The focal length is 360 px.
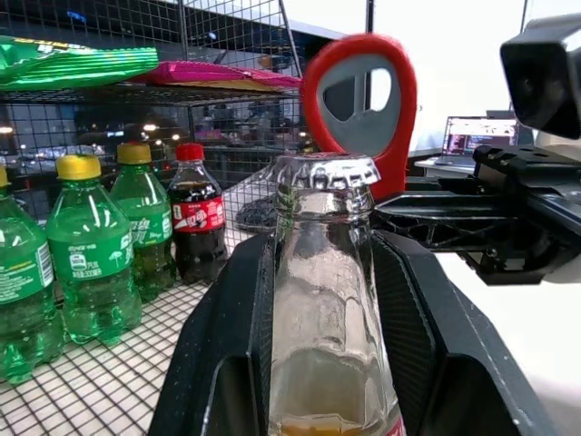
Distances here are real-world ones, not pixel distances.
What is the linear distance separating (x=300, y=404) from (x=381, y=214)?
71 mm

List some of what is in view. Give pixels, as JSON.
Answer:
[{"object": "glass", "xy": [326, 272]}]

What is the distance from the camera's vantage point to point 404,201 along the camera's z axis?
0.455ft

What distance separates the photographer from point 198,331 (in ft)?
0.206

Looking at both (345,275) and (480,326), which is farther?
(345,275)

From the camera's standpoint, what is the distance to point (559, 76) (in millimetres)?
125

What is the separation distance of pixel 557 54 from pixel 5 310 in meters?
0.337

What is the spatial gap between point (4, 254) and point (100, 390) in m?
0.117

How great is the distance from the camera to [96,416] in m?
0.237

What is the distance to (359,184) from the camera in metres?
0.088

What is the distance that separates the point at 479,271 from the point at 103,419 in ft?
0.810

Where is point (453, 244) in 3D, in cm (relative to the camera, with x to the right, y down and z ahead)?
(6.4, 1.0, 14.2)

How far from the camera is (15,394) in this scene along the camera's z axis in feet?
0.837

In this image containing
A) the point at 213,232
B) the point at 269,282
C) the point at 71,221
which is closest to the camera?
the point at 269,282

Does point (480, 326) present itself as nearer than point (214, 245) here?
Yes

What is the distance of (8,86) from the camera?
151 millimetres

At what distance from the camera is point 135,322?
1.086 feet

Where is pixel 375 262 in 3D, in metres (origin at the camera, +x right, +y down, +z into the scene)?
(0.022, 0.011, 0.095)
